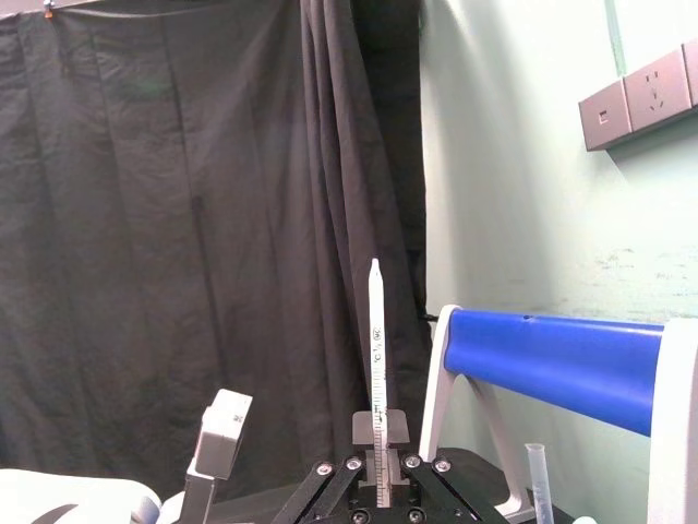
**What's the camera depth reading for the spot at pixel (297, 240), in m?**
1.154 m.

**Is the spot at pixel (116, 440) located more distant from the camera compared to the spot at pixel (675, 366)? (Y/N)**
Y.

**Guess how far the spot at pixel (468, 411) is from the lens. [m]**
1.213 m.

